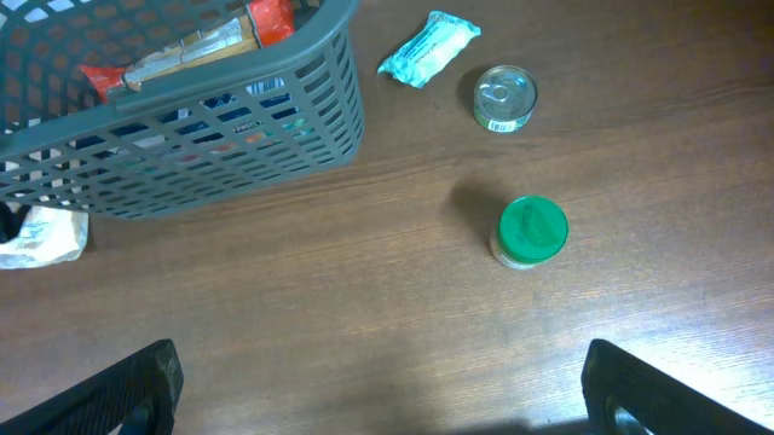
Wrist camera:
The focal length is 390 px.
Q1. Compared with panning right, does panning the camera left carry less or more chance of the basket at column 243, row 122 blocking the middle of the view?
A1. More.

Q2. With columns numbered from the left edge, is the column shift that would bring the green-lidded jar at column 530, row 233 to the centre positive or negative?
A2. Negative.

